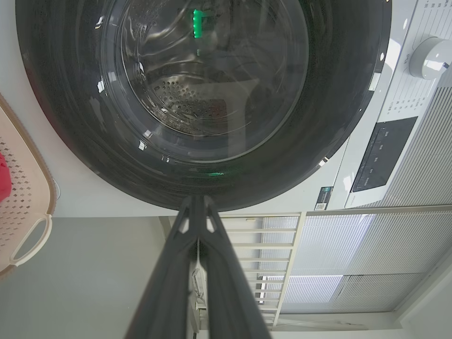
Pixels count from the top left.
- Seen from the camera, which is farther off, the basket or the washing machine door?
- I think the basket.
- Length of the control panel, in centimetres?
- That's around 15.1cm.
